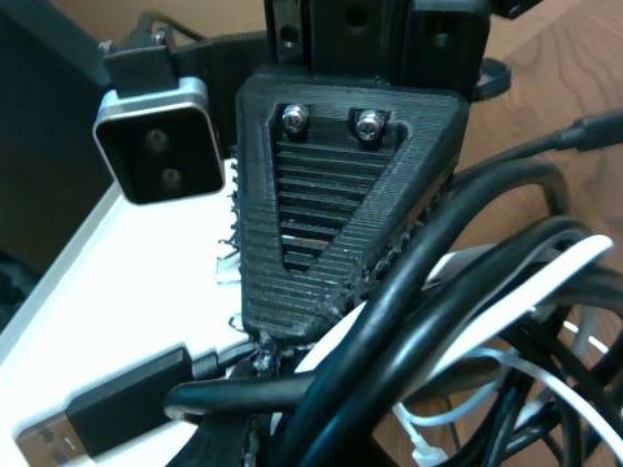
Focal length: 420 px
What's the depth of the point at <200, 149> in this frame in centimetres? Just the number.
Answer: 15.4
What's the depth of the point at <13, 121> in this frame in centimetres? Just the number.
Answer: 89.7
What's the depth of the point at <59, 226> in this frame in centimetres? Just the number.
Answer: 104.7
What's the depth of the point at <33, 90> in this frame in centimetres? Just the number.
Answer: 85.7
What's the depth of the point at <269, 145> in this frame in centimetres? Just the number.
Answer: 10.9
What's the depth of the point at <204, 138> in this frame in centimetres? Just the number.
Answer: 15.1
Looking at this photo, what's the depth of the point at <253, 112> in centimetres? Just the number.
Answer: 11.4
